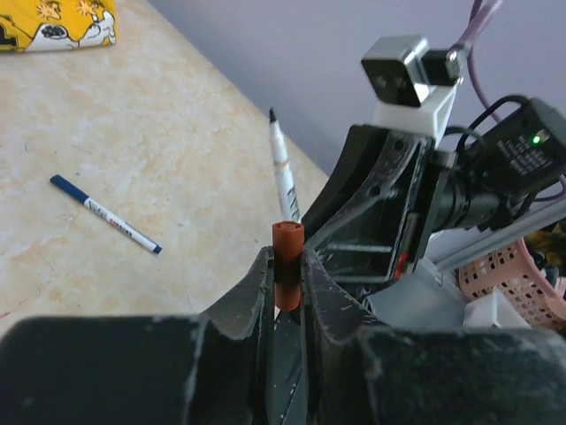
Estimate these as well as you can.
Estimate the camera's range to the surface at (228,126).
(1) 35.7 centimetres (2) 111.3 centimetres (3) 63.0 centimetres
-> 3
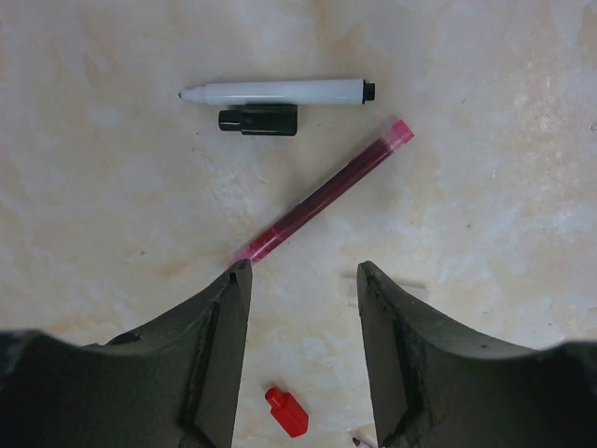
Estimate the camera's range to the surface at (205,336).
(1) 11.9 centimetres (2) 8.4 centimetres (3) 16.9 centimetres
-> 2
